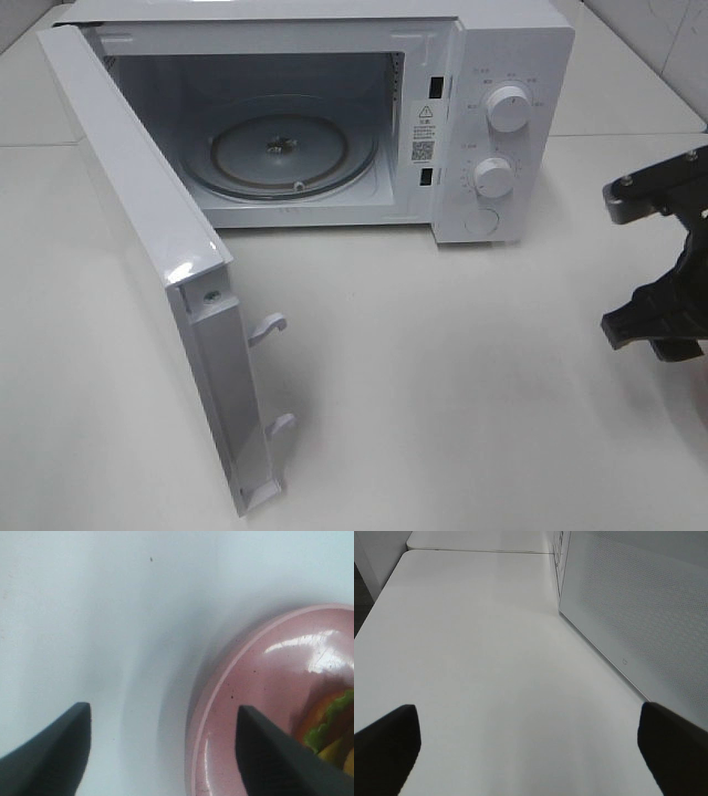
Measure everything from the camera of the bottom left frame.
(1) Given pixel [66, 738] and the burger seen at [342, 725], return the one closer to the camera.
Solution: pixel [66, 738]
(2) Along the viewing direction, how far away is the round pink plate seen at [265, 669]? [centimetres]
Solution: 21.7 centimetres
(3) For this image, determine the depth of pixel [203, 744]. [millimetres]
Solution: 210 millimetres
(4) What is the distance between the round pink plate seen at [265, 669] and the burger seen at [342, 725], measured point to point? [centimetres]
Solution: 6.0 centimetres
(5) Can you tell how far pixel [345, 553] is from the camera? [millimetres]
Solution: 244 millimetres
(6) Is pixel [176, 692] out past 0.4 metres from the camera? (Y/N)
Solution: N
